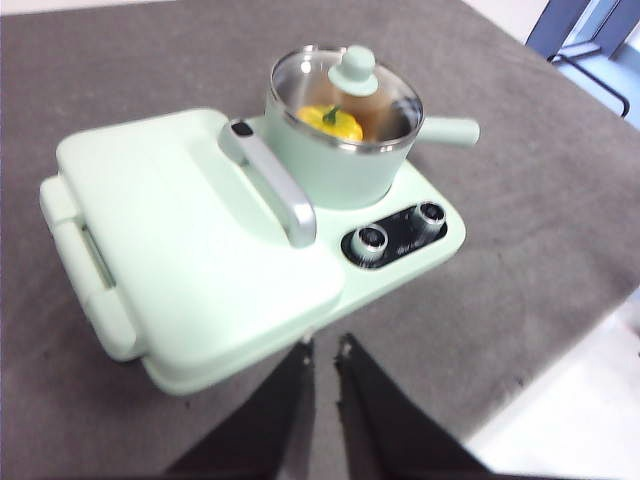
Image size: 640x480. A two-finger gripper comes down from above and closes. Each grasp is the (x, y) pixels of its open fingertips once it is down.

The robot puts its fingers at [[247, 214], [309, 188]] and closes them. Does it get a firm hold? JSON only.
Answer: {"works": true}

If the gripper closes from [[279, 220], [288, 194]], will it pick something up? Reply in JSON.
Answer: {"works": false, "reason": "too_narrow"}

